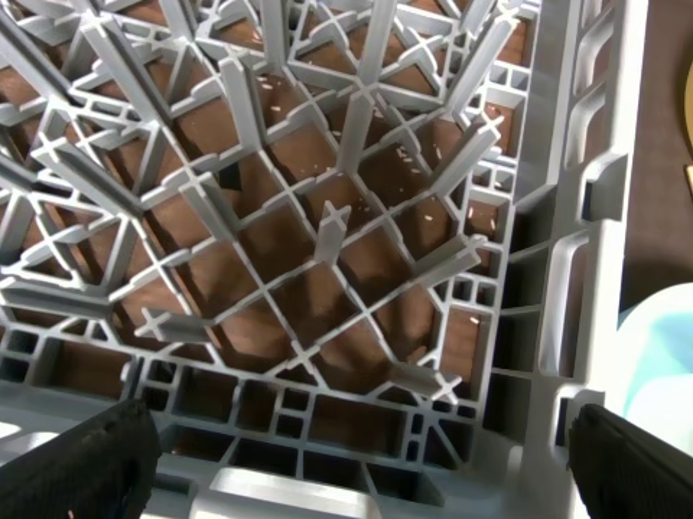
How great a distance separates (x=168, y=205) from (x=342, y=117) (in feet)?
0.365

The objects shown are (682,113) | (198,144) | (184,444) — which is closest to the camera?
(184,444)

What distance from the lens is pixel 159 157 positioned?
26.0cm

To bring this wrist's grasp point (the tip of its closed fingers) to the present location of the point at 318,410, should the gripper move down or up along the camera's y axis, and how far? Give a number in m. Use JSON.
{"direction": "down", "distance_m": 0.045}

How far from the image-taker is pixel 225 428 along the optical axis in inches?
9.20

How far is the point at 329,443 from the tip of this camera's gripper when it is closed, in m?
0.162

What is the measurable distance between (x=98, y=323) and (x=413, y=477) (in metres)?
0.178

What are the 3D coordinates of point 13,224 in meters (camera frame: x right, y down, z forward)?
(-0.170, -0.018, 0.244)

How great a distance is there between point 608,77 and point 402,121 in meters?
0.105

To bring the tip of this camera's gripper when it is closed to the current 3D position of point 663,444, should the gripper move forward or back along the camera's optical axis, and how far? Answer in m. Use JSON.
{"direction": "back", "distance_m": 0.023}

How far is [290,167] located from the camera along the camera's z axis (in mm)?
271

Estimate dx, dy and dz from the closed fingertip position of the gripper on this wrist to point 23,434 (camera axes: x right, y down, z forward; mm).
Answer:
(-121, 31, 80)

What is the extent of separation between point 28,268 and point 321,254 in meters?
0.149

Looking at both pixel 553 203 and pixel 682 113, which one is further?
pixel 682 113

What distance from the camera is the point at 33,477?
0.065 metres

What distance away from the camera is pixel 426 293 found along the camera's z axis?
0.858ft

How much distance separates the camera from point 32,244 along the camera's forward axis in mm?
250

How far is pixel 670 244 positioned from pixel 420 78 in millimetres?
186

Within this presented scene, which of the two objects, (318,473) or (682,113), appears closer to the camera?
(318,473)

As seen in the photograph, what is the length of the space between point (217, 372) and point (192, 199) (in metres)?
0.102

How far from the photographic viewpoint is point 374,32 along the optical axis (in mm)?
223

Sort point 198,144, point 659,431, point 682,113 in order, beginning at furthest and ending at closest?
1. point 682,113
2. point 198,144
3. point 659,431

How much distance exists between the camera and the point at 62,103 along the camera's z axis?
255 millimetres

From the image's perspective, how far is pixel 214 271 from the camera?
0.256m

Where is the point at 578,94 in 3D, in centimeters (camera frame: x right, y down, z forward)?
(11.4, -8.1, 22.5)

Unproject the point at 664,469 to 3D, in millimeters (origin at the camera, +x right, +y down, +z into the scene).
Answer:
(47, 31, 67)

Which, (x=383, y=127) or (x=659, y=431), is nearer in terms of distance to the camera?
(x=659, y=431)
